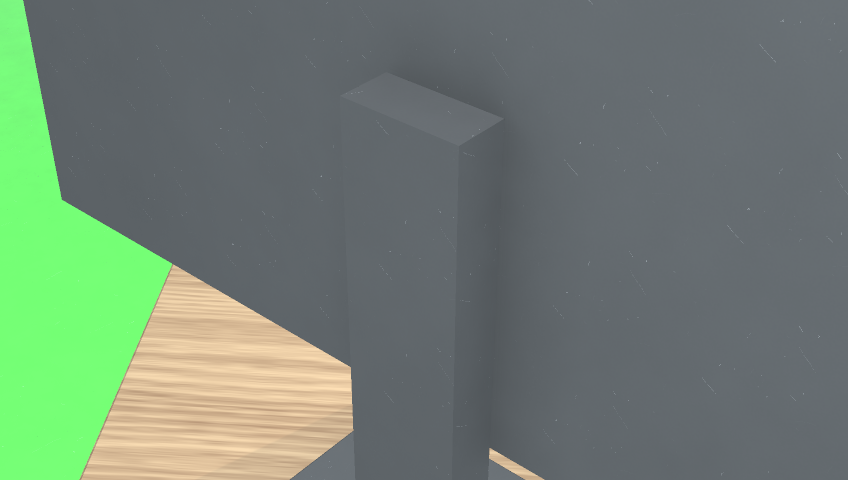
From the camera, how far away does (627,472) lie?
1.528ft

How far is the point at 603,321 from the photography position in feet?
1.441

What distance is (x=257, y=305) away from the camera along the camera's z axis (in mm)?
589

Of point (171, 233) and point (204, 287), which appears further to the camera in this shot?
point (204, 287)

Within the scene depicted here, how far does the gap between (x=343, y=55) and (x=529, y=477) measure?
29.8 centimetres

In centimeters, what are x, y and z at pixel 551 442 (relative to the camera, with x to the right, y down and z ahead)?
(5.1, 8.1, 48.8)

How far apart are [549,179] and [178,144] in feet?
0.714

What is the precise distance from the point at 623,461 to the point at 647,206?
113mm

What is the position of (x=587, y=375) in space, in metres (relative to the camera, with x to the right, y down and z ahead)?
(0.061, 0.051, 0.457)

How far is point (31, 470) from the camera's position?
1.527 m

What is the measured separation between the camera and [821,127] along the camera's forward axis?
0.348 metres

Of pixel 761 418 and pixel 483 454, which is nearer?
pixel 761 418

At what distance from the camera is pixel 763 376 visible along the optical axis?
401 mm

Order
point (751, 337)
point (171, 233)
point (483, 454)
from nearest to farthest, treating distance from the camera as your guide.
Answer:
point (751, 337)
point (483, 454)
point (171, 233)

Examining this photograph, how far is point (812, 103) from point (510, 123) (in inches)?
4.46

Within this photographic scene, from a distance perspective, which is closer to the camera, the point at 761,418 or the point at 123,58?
the point at 761,418

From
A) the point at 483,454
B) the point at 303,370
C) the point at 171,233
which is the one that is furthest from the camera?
the point at 303,370

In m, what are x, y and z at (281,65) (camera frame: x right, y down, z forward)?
(-0.058, -0.071, 0.497)

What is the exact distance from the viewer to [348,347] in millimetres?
554

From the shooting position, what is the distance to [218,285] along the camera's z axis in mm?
605

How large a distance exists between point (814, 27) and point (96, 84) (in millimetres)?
375

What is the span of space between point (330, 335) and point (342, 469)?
13.0 cm

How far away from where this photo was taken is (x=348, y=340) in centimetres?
55.1
